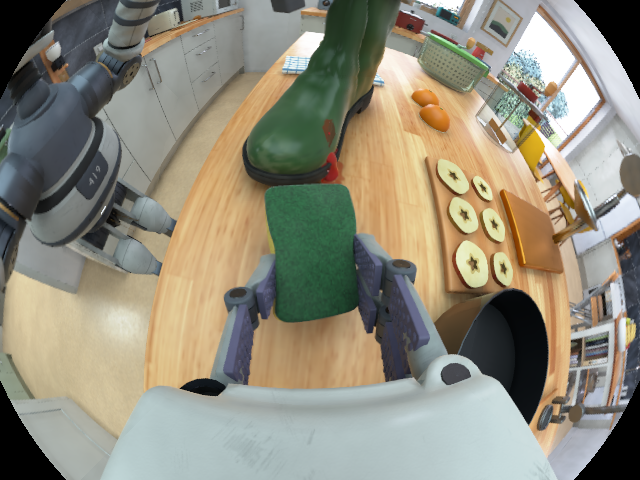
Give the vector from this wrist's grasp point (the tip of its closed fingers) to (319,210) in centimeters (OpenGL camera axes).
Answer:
(0.1, 4.4, -1.8)

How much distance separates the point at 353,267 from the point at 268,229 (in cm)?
6.4

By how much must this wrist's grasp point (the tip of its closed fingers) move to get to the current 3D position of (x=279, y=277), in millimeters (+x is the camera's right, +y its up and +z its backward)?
(-22, 1, 7)

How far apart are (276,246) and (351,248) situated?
0.157 feet

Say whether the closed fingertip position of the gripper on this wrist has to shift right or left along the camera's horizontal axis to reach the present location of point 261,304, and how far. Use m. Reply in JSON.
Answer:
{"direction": "left", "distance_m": 0.028}

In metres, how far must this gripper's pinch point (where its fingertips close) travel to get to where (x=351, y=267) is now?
0.023

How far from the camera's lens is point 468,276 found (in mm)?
190

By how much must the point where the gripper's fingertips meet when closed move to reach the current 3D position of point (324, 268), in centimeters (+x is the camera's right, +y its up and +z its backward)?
(0.4, 0.5, -0.2)

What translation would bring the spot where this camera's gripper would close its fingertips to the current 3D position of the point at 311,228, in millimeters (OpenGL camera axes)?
(-4, 31, -11)

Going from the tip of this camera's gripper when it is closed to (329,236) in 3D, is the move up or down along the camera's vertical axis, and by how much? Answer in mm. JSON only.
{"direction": "up", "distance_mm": 25}

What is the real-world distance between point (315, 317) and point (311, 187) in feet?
0.301

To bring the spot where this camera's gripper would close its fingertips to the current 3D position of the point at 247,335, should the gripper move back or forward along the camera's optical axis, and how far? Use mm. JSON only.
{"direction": "back", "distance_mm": 50}

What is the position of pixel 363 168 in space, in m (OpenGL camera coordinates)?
(0.055, 0.090, -0.250)

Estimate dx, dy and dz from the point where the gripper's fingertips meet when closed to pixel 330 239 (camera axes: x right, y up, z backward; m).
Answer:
(0.009, 0.023, -0.010)

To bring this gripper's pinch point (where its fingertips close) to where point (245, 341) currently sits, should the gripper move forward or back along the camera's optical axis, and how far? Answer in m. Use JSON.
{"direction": "back", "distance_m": 0.057}

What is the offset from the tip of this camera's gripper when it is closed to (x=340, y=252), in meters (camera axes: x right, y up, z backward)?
(0.015, 0.015, -0.007)

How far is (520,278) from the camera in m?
0.223

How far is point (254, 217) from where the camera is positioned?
205mm

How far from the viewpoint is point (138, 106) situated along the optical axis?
71.6 cm

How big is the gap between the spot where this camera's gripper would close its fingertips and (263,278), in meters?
0.035
